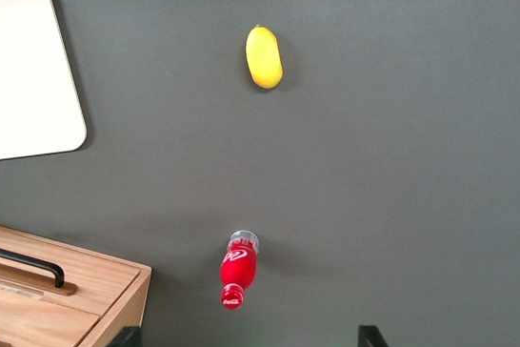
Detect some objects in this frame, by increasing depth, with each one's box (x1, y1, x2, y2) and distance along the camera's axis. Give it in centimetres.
1. yellow mango: [246, 26, 283, 89], 51.8 cm
2. red Coca-Cola bottle: [220, 231, 259, 310], 53.3 cm

